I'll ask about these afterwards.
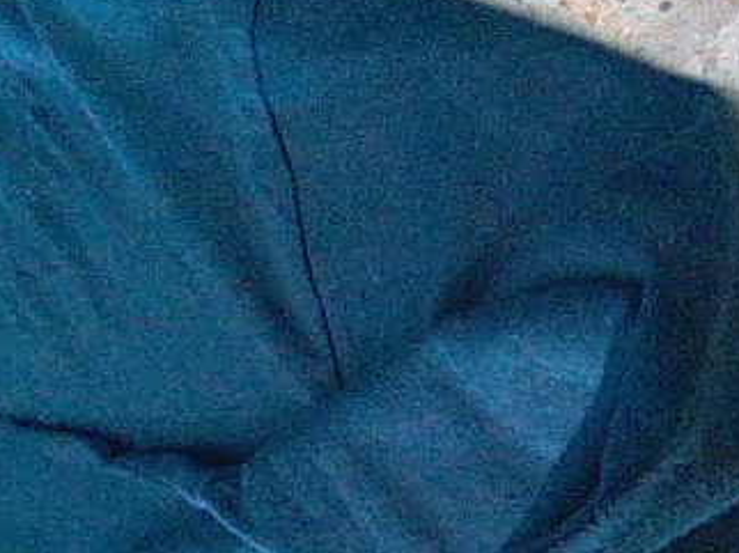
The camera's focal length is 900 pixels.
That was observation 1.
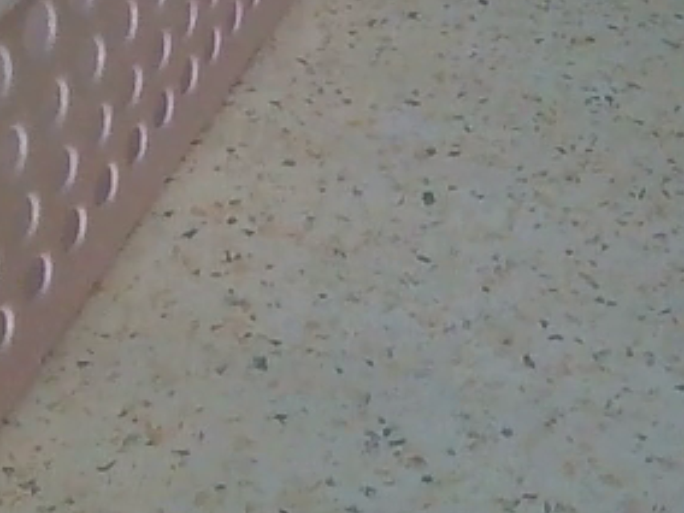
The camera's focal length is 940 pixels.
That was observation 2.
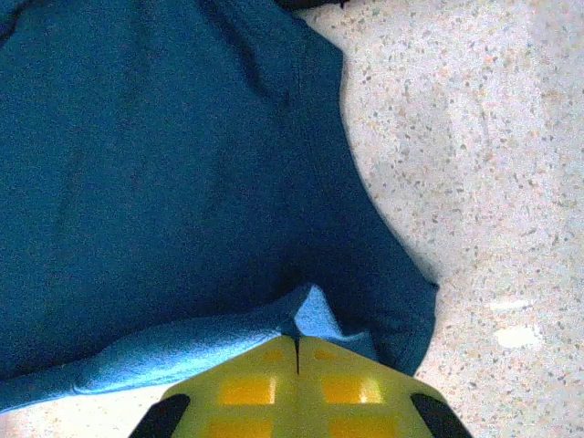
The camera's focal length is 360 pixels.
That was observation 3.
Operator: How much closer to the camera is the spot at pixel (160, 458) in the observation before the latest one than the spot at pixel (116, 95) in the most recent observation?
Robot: 65 mm
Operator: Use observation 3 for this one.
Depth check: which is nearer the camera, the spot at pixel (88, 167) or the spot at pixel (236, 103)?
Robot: The spot at pixel (236, 103)
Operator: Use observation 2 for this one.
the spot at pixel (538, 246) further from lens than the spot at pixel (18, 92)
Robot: Yes
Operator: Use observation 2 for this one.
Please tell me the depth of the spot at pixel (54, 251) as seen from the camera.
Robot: 189 mm
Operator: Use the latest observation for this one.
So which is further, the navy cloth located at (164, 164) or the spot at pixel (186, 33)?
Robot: The navy cloth located at (164, 164)
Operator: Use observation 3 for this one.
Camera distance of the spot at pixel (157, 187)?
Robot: 263 mm
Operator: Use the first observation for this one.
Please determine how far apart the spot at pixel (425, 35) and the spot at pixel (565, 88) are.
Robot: 30 mm
